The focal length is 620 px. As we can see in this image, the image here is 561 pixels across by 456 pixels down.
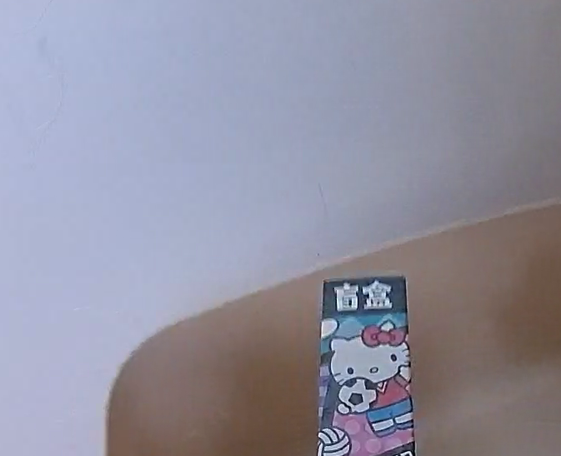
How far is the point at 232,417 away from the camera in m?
0.266

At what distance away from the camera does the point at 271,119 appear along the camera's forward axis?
0.246 m

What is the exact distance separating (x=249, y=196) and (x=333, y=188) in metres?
0.039

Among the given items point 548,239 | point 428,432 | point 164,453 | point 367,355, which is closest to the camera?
point 367,355

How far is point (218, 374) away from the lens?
0.250 meters

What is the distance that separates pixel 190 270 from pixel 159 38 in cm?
10.6

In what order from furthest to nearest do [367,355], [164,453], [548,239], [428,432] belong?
1. [428,432]
2. [548,239]
3. [164,453]
4. [367,355]

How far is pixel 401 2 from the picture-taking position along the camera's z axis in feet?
0.775

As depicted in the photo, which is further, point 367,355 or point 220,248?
point 220,248

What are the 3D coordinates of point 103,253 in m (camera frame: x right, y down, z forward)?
(-0.073, 0.009, 0.250)

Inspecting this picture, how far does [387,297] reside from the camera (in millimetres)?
152

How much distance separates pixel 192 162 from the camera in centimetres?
24.4

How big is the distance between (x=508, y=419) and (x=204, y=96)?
221 millimetres

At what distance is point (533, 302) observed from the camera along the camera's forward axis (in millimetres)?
283

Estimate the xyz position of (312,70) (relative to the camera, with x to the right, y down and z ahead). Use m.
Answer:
(0.011, -0.063, 0.240)

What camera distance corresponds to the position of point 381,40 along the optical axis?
0.797ft

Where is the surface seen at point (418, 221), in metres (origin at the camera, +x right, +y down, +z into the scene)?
(0.069, -0.004, 0.306)

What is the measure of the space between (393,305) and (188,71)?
0.404 ft

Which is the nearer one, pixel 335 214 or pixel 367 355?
pixel 367 355

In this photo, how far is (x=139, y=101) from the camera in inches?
8.73

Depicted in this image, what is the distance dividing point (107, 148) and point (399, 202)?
0.142 metres

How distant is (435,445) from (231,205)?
0.158 m
